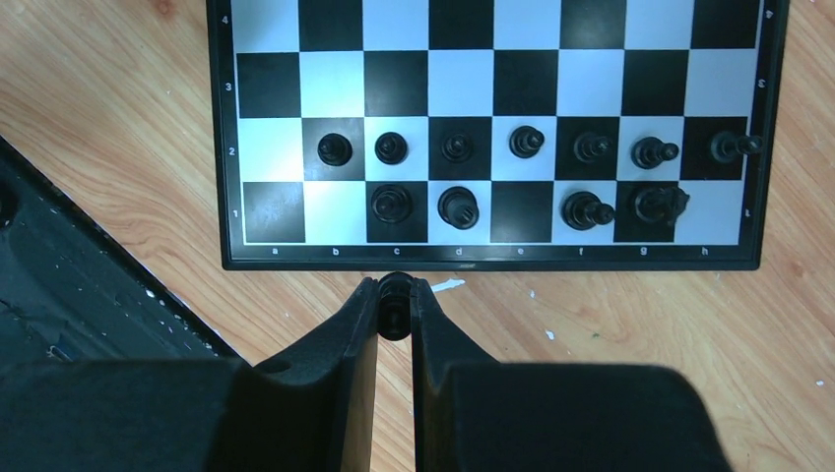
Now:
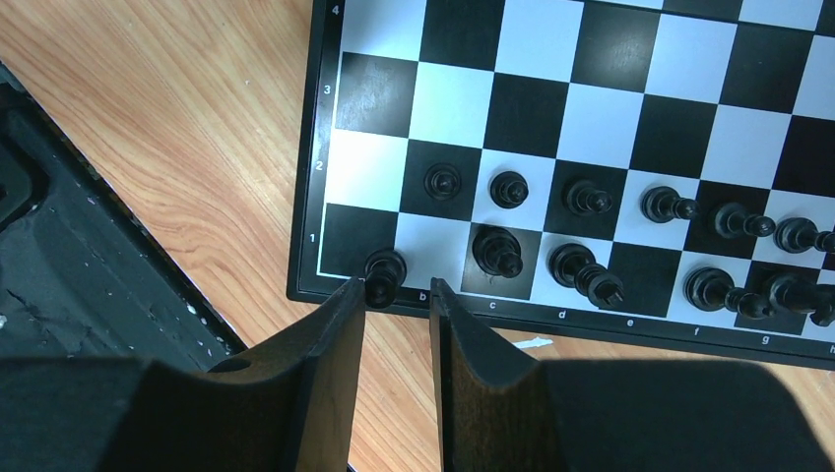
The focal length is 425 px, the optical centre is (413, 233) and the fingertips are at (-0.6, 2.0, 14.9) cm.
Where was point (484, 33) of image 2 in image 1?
[350, 19]
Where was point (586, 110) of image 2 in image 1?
[447, 71]
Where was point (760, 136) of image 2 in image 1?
[602, 71]
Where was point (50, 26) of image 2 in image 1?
[3, 70]
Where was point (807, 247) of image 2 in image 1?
[657, 161]
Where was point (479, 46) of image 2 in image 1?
[347, 31]
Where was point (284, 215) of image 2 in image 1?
[214, 200]
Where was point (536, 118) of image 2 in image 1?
[404, 84]
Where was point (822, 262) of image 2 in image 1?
[679, 174]
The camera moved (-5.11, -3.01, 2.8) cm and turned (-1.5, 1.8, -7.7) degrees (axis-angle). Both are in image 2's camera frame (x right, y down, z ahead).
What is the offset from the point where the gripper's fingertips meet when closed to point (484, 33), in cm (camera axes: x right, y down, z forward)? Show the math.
Match in image 1: (350, 19)
Lens distortion: small
Without the rotation = (350, 19) rotated by (1.5, -1.8, 7.7) degrees = (366, -4)
Parallax in x = 366 - 484 = -118 px
Pixels from centre = 366 - 413 = -47 px
Depth = (focal length * move right - pixels from centre * move ahead) / parallax = (425 * (-5.11) - (-47) * 2.8) / (-118) = (-2171.75 - (-131.6)) / (-118) = -2040.15 / (-118) = 17.3 cm
Right of the camera = (x - centre x) * depth / focal length = (484 - 413) * 17.3 / 425 = 2.9 cm
Down from the camera = (y - centre y) * depth / focal length = (33 - 233) * 17.3 / 425 = -8.1 cm
Offset = (right, down, depth) - fingertips = (2.9, -8.1, 17.3) - (-0.6, 2.0, 14.9) = (3.5, -10.1, 2.4) cm
Would closing now pinch that exact spot? no
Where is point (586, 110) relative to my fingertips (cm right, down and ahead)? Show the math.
Match in image 1: (447, 71)
Lens distortion: small
Without the rotation = (447, 71) rotated by (1.5, -1.8, 7.7) degrees = (456, 64)
Parallax in x = 456 - 586 = -130 px
Pixels from centre = 456 - 413 = 43 px
Depth = (focal length * move right - pixels from centre * move ahead) / parallax = (425 * (-5.11) - 43 * 2.8) / (-130) = (-2171.75 - 120.4) / (-130) = -2292.15 / (-130) = 17.6 cm
Right of the camera = (x - centre x) * depth / focal length = (586 - 413) * 17.6 / 425 = 7.2 cm
Down from the camera = (y - centre y) * depth / focal length = (110 - 233) * 17.6 / 425 = -5.1 cm
Offset = (right, down, depth) - fingertips = (7.2, -5.1, 17.6) - (-0.6, 2.0, 14.9) = (7.8, -7.1, 2.7) cm
Would closing now pinch that exact spot? no
